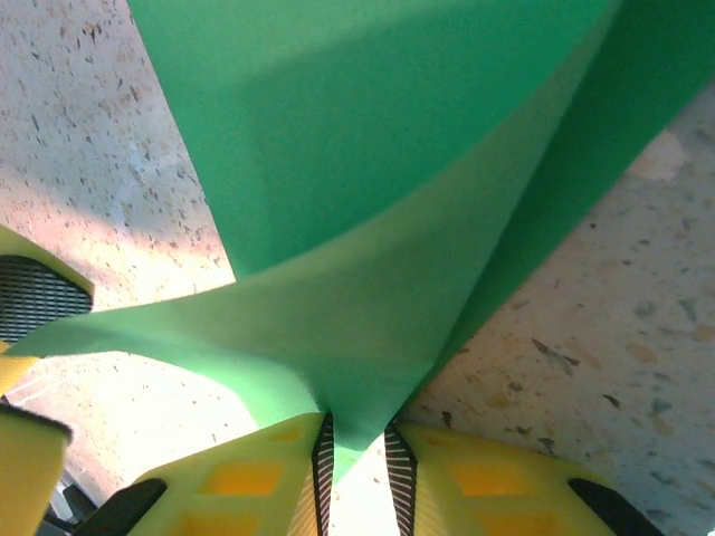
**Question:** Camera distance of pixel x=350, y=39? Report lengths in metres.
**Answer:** Approximately 0.064 meters

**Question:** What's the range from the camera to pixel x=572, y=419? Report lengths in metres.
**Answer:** Approximately 0.065 meters

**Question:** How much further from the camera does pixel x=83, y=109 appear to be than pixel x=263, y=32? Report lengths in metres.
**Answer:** Approximately 0.051 meters

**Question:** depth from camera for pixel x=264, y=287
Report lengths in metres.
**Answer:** Approximately 0.092 meters

